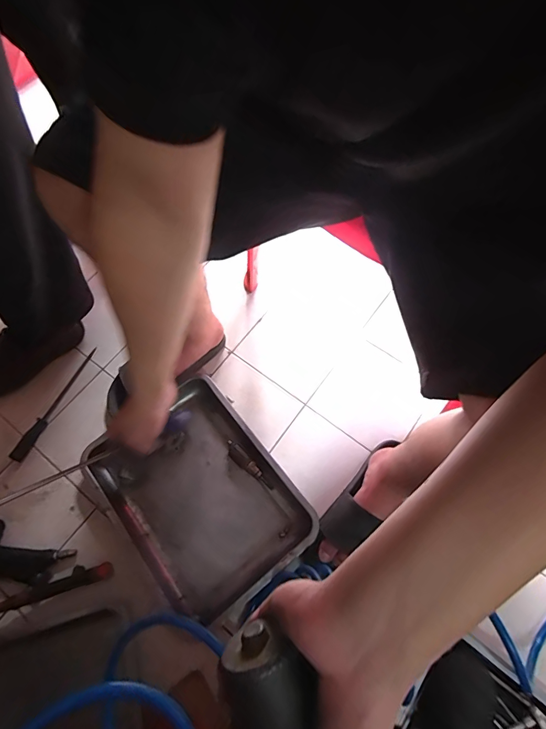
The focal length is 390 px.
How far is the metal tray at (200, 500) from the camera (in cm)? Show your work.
Opposite edges: (109, 458), (236, 619)
Actual size across the view ~ 38.2 cm
Size in the image = sqrt((236 - 109)**2 + (619 - 458)**2) = 205 px
Depth = focal length * actual size / size in the image = 390 * 38.2 / 205 = 72.7 cm
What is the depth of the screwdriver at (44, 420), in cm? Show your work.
Opposite edges: (95, 348), (13, 461)
Actual size across the view ~ 29.2 cm
Size in the image = sqrt((95 - 13)**2 + (461 - 348)**2) = 140 px
Depth = focal length * actual size / size in the image = 390 * 29.2 / 140 = 81.3 cm
